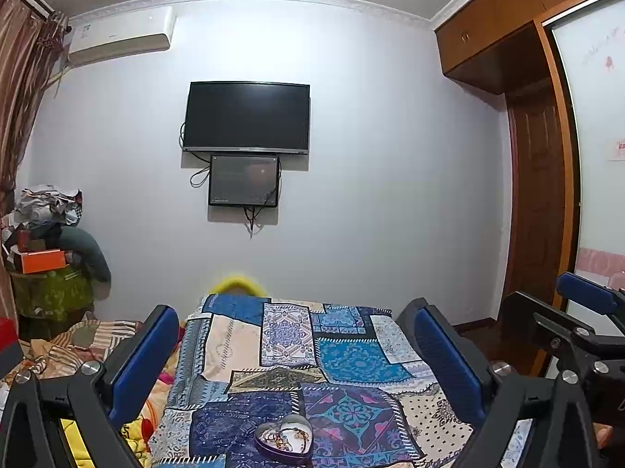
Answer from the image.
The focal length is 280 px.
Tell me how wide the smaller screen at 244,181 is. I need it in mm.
402 millimetres
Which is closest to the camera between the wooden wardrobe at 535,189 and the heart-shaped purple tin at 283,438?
the heart-shaped purple tin
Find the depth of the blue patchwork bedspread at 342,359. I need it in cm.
79.7 centimetres
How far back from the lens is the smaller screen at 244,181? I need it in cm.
154.8 centimetres
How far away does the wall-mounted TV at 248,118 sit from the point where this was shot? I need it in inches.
60.0 inches
